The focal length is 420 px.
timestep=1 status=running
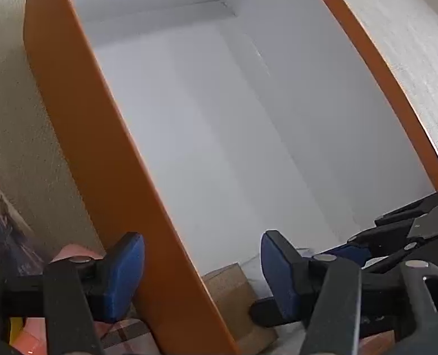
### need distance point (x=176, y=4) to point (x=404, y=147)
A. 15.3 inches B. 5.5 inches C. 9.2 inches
C. 9.2 inches

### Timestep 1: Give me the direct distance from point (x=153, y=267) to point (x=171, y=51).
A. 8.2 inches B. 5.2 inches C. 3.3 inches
A. 8.2 inches

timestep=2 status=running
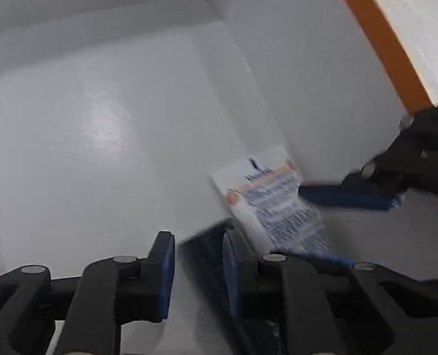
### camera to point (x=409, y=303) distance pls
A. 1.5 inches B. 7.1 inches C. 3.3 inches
C. 3.3 inches

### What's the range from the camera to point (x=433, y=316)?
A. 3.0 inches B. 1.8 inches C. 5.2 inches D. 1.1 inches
A. 3.0 inches

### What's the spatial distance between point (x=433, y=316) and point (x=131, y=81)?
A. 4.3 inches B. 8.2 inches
B. 8.2 inches

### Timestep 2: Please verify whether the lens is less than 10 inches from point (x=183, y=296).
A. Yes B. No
A. Yes

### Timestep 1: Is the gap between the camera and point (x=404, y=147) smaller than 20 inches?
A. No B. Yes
B. Yes

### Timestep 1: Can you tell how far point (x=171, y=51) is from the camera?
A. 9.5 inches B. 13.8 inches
B. 13.8 inches

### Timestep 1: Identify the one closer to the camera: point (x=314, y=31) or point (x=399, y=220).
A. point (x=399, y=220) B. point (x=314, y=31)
A. point (x=399, y=220)

